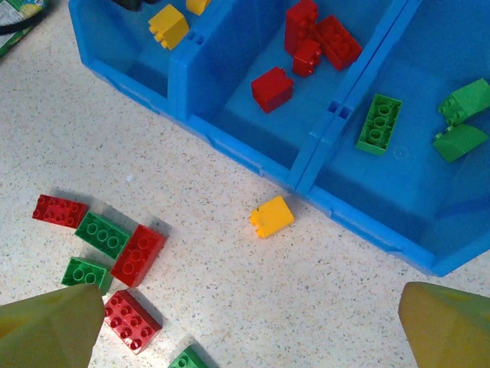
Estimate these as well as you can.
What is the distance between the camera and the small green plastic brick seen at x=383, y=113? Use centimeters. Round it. 34
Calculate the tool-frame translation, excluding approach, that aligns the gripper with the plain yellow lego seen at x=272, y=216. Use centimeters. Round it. 3 to the right, 10 down
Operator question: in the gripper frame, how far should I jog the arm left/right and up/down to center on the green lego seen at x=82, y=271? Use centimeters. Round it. 19 to the left, 17 down
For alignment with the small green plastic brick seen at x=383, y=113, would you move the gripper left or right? right
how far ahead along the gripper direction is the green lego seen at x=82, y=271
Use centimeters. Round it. 20
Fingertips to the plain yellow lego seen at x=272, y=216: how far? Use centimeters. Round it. 23
